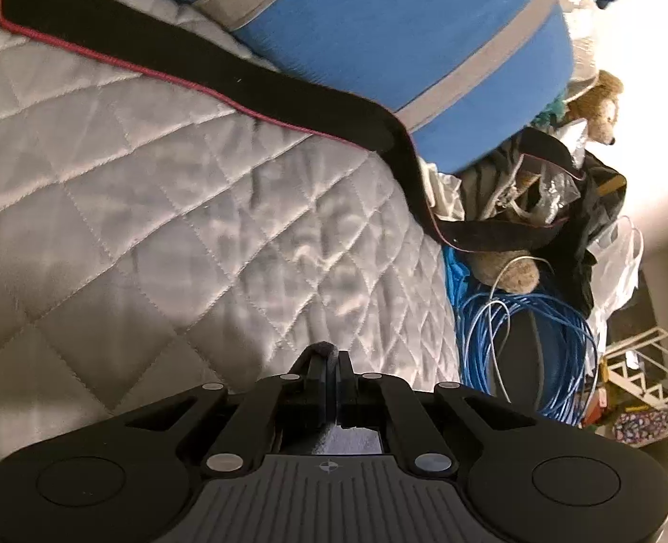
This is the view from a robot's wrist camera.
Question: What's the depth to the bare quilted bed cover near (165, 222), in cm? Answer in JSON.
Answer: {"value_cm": 14.8}

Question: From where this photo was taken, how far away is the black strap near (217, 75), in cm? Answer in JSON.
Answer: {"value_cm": 19.2}

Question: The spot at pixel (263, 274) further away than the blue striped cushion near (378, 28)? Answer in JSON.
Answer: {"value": false}

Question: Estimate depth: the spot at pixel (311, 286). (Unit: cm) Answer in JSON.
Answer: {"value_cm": 22.0}

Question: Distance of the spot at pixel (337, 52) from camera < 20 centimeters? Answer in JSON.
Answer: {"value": false}

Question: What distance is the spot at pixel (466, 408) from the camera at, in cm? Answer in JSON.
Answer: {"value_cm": 7.9}

